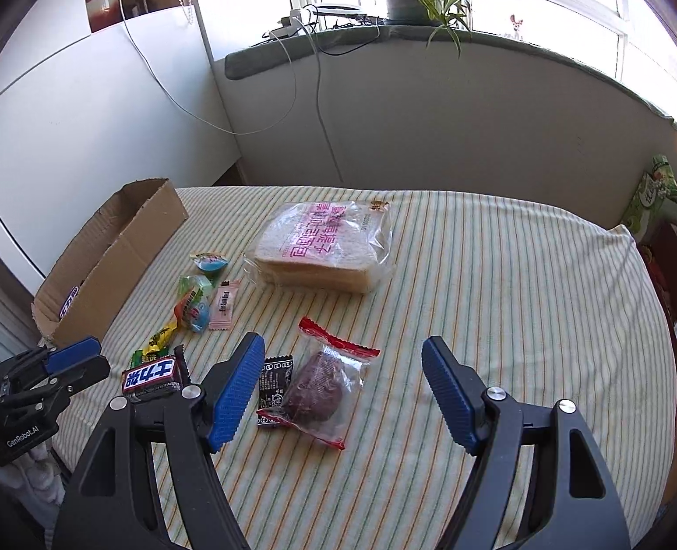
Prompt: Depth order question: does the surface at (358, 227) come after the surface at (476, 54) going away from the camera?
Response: No

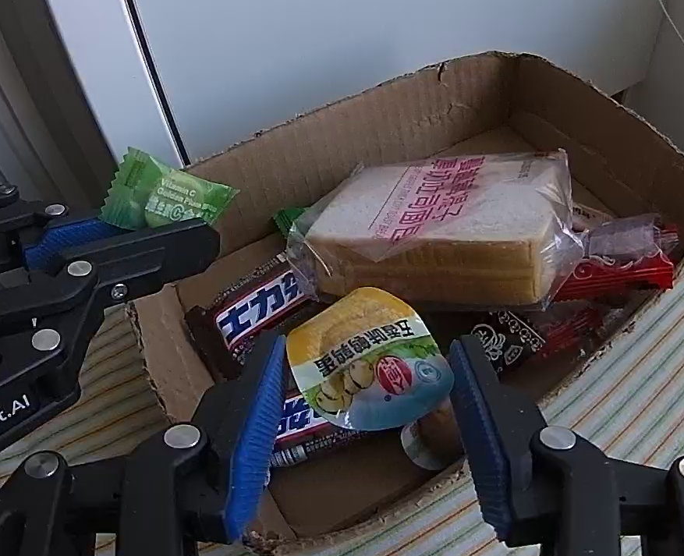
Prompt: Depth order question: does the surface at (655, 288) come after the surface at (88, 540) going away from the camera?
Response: Yes

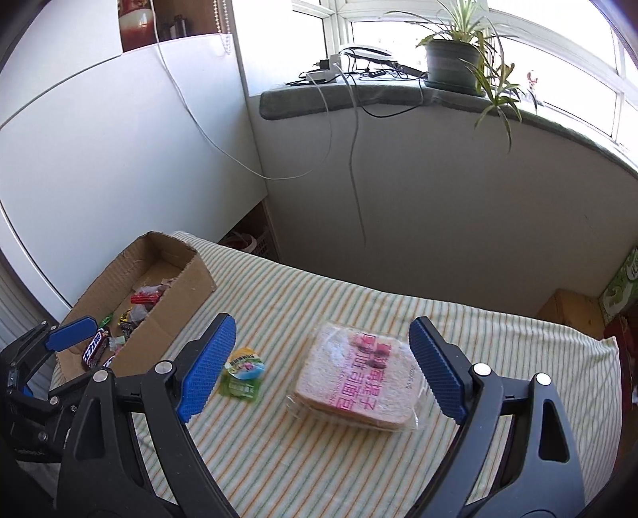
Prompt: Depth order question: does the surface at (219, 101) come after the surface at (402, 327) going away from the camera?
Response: Yes

